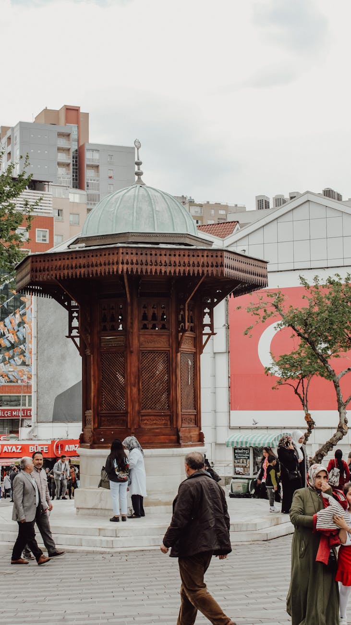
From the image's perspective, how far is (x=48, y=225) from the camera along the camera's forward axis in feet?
233

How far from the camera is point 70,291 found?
1530cm

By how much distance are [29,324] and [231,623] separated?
1451 inches

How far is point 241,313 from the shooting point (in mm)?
33531

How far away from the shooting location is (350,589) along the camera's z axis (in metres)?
7.05

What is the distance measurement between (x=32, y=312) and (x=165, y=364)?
2775cm

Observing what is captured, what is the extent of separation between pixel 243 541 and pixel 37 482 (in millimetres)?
3720

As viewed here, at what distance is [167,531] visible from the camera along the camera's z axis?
6.74m

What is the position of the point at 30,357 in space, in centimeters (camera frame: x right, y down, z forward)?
(-834, 260, 4425)

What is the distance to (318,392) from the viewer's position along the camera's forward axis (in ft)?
104

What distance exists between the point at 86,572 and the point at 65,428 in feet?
106

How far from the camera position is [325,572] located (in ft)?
21.5

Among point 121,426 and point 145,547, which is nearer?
point 145,547

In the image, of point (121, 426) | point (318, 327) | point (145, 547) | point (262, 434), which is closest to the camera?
point (145, 547)

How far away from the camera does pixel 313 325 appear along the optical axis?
22172mm

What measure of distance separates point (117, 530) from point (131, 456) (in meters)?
1.72

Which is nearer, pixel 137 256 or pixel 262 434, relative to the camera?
pixel 137 256

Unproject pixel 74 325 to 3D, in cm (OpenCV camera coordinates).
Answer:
(-453, 57, 3472)

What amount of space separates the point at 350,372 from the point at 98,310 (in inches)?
700

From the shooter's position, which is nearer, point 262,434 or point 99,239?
point 99,239

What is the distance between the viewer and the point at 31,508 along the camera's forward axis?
10.9 metres

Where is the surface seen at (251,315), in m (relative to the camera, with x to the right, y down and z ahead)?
(3.22, 0.13, 32.81)

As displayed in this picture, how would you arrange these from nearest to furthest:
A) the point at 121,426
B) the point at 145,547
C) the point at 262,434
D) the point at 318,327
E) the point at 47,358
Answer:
the point at 145,547, the point at 121,426, the point at 318,327, the point at 262,434, the point at 47,358
